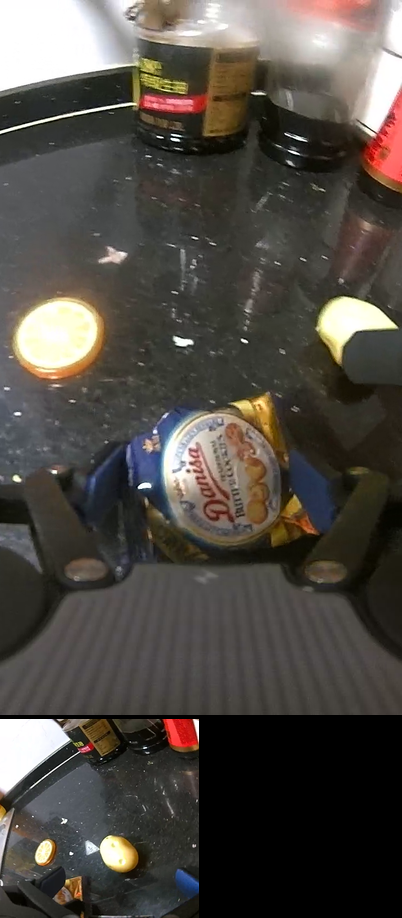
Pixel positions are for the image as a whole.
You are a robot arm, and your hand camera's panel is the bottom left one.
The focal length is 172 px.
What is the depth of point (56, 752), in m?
0.406
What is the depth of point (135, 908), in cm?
16.2
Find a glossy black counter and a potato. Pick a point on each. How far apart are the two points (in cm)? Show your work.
Glossy black counter: pixel (182, 814), depth ≈ 19.1 cm
Potato: pixel (119, 853), depth ≈ 16.8 cm
Difference in the image plane ≈ 8.4 cm
Depth difference = 19.1 − 16.8 = 2.3 cm
Distance = √(difference in the image plane² + depth difference²) = √(8.4² + 2.3²) = 8.7 cm
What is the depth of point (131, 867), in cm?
16.8
